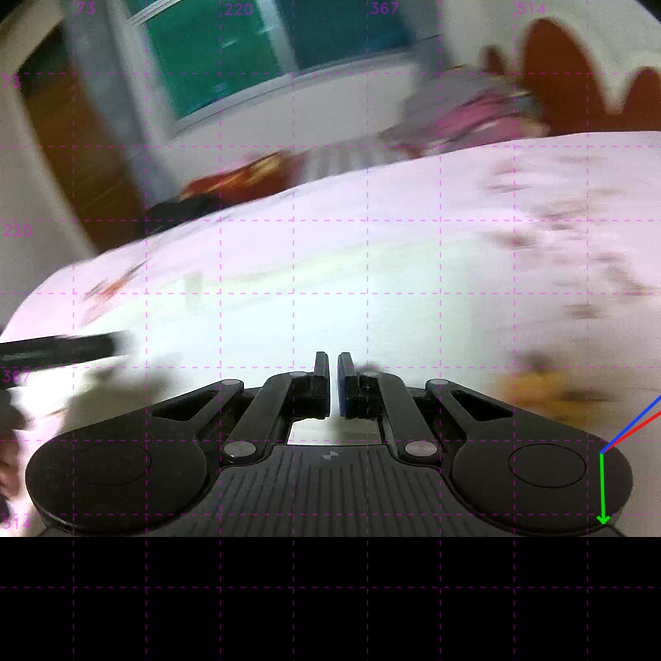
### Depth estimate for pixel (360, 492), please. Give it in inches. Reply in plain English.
Pixel (360, 492) lies at roughly 1.8 inches from the camera.

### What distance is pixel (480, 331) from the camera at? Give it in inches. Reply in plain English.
Measured from the camera, pixel (480, 331) is 7.2 inches away.

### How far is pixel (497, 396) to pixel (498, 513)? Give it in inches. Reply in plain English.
distance from pixel (497, 396) to pixel (498, 513) is roughly 5.3 inches

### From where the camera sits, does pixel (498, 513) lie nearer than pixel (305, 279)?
yes

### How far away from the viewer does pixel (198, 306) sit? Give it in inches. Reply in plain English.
The camera is separated from pixel (198, 306) by 11.4 inches.

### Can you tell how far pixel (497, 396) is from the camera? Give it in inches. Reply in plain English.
From where the picture was taken, pixel (497, 396) is about 5.8 inches away.

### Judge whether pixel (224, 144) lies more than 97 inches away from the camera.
no

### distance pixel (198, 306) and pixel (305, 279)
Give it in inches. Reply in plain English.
Measured in 3D, the distance from pixel (198, 306) to pixel (305, 279) is 4.5 inches.

